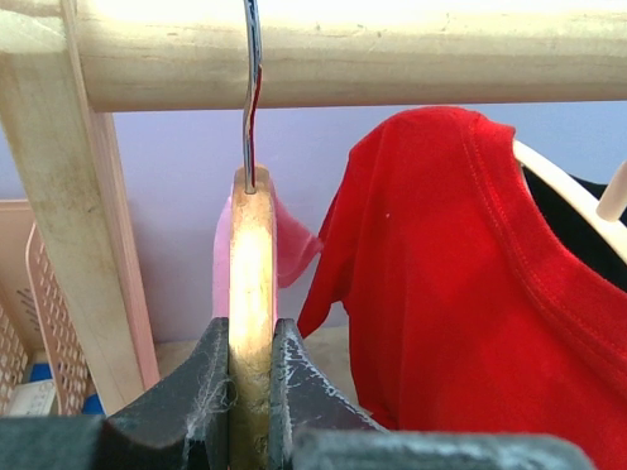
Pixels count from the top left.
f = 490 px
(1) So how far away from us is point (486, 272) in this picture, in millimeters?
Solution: 256 mm
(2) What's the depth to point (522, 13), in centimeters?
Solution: 12.4 cm
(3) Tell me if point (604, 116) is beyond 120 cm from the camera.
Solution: No
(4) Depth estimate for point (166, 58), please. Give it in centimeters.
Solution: 10.3 cm
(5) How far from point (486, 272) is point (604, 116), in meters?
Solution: 0.462 m
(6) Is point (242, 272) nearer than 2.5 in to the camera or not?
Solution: No
